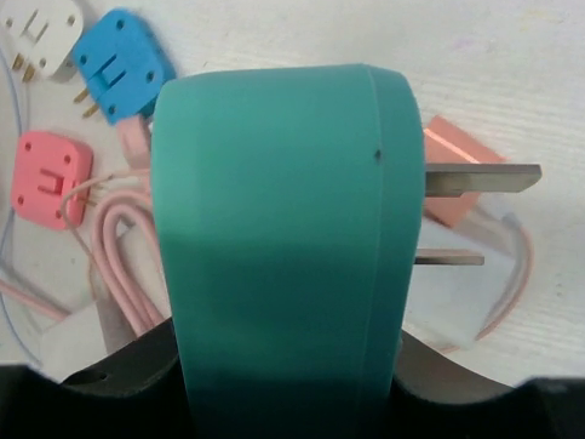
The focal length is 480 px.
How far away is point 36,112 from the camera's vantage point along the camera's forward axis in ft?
1.14

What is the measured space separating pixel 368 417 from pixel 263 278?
0.03 metres

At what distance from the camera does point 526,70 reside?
24.7 cm

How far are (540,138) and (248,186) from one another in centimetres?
22.9

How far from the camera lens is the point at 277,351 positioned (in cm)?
7.3

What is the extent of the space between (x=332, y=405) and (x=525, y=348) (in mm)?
221

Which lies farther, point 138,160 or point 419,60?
point 138,160

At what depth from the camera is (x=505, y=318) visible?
0.26 m

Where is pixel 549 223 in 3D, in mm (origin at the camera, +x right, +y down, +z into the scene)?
(135, 2, 250)

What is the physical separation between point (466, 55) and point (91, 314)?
27.5 cm

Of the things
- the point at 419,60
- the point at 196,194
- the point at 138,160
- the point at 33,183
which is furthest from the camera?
the point at 33,183

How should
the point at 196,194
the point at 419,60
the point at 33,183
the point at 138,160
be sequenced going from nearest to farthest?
the point at 196,194, the point at 419,60, the point at 138,160, the point at 33,183

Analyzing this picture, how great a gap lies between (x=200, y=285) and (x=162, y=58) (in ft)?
0.86

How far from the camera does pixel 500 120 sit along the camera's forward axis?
0.25 metres

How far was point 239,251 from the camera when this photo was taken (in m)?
0.07

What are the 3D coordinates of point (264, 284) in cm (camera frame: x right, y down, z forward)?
(-0.4, 0.9, 6.9)

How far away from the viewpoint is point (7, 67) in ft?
1.11

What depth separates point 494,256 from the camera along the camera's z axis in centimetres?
23.3

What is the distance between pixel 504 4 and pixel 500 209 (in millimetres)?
105

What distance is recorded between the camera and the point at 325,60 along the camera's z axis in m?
0.28

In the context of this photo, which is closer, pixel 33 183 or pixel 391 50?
pixel 391 50

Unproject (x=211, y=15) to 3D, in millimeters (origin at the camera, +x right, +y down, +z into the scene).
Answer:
(-51, -127, 297)

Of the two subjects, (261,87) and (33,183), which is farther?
(33,183)
